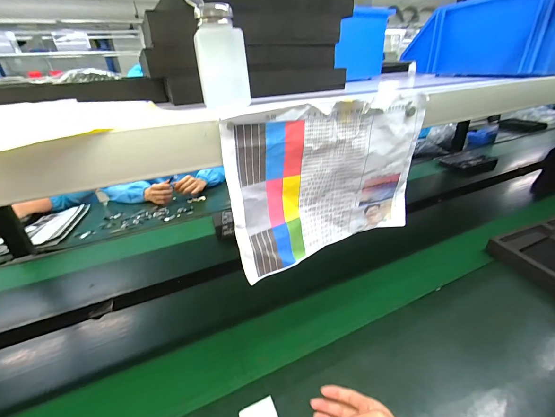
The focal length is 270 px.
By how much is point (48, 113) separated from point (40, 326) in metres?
0.497

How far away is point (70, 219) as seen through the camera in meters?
1.080

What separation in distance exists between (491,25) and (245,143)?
23.47 inches

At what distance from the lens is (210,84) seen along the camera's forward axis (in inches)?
12.13

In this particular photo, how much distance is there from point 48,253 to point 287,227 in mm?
926

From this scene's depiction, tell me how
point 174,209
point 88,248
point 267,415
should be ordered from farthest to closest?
point 174,209 > point 88,248 > point 267,415

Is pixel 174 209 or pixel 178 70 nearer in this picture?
pixel 178 70

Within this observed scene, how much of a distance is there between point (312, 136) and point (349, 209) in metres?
0.145

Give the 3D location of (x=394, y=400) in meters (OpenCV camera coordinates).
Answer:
(0.193, 0.313, 0.445)

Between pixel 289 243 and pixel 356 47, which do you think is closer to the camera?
pixel 289 243

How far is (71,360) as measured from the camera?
2.011ft

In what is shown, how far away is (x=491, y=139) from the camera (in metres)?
2.058

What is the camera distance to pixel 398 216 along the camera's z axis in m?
0.446

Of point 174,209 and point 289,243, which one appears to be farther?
point 174,209

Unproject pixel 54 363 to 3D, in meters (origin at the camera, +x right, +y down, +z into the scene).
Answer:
(-0.466, 0.323, 0.578)

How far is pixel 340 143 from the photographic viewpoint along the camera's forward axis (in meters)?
0.332

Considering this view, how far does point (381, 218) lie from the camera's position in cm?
45.4

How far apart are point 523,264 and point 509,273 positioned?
0.047 meters

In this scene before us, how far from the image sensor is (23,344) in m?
0.553

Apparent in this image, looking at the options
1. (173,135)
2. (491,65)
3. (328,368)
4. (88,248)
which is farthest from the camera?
(88,248)

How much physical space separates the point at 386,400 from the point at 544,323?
48.5cm

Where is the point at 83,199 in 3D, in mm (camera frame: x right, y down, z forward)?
(-891, -46, 1249)

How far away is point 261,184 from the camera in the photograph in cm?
31.9
